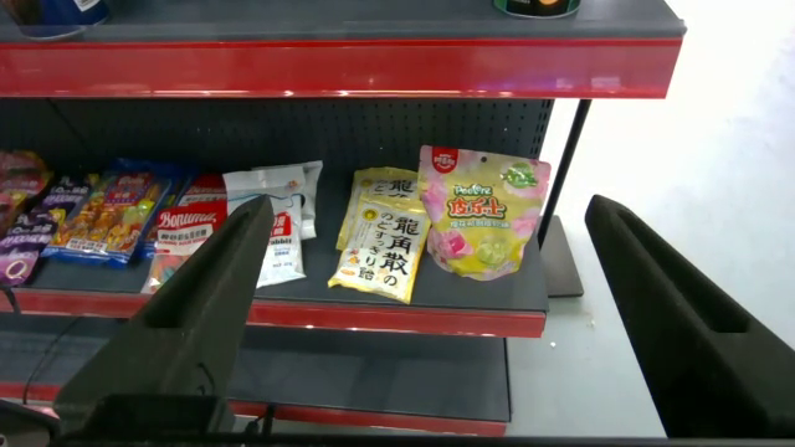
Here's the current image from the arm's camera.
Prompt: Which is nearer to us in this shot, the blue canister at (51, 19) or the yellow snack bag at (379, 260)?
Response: The blue canister is in front.

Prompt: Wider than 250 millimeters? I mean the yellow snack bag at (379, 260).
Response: No

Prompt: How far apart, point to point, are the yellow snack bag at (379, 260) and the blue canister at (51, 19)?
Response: About 458 millimeters.

